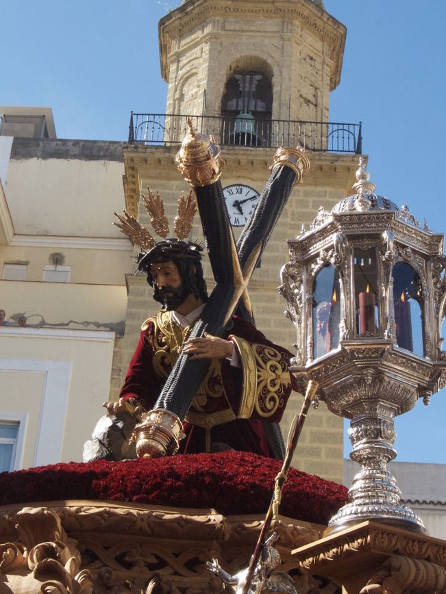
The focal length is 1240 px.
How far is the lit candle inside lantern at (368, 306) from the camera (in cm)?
553.1
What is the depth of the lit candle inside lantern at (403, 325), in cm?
554.7
